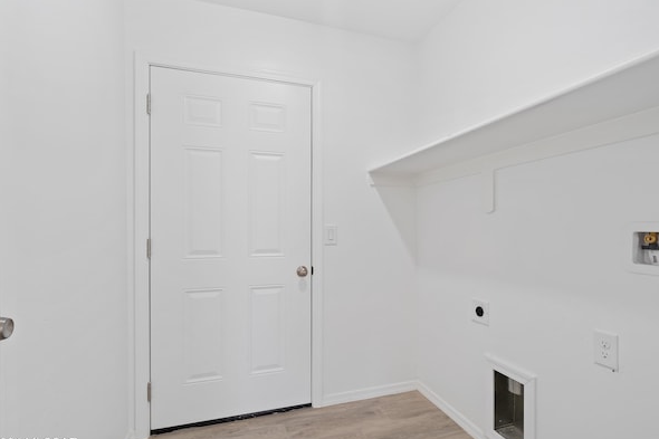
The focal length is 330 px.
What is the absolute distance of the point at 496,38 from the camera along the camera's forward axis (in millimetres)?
1685

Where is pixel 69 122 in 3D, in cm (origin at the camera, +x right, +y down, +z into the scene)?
(-91, -34, 119)

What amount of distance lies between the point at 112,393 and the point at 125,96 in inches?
58.5

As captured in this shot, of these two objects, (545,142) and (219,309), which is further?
(219,309)

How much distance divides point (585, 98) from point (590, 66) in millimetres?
423

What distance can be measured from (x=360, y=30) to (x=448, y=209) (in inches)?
51.8

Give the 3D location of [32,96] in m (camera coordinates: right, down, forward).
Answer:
(-0.85, -0.35, 0.98)

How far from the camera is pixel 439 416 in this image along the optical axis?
1.93 metres

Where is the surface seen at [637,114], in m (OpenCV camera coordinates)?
(1.02, -0.35, 1.07)

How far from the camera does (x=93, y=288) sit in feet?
4.42

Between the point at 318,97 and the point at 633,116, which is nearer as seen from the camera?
the point at 633,116

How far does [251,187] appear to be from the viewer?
6.55ft

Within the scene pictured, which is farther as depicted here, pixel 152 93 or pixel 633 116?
pixel 152 93

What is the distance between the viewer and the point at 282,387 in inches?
79.3

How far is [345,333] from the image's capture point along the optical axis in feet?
7.00

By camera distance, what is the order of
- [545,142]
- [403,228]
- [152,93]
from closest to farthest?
1. [545,142]
2. [152,93]
3. [403,228]

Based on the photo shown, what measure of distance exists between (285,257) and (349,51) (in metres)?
1.42

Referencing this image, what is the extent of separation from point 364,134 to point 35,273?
1.81 m

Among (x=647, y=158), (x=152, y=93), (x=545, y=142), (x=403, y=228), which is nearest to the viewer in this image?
(x=647, y=158)

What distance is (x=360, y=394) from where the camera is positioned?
7.00 feet

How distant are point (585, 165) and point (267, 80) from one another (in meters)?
1.70

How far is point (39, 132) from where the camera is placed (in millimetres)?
1009

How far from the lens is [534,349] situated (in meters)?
1.42
